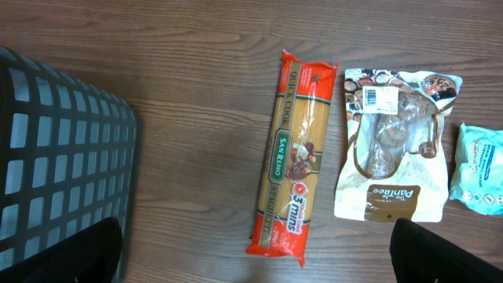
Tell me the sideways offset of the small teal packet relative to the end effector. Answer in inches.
Right: 12.4 inches
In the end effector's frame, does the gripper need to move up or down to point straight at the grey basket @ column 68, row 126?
Down
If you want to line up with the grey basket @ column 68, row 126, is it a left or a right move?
Left
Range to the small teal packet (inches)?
14.0 inches
